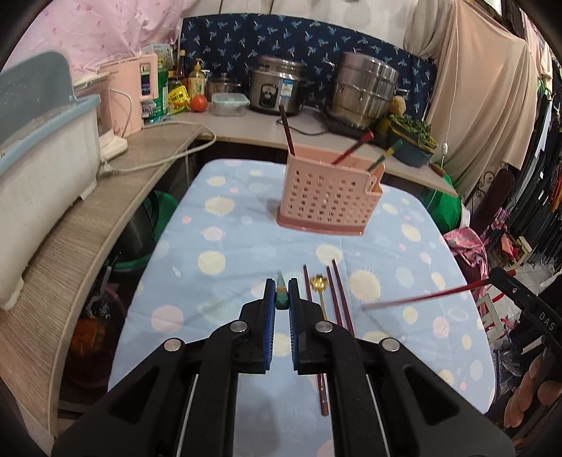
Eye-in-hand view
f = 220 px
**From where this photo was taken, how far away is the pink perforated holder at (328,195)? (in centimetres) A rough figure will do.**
36

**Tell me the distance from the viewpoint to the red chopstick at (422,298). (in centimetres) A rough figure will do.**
33

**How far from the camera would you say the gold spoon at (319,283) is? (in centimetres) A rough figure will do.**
33

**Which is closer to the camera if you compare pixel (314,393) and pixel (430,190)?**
pixel (314,393)

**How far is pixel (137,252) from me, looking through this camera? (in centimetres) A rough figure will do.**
50

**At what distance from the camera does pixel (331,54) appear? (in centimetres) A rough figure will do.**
83

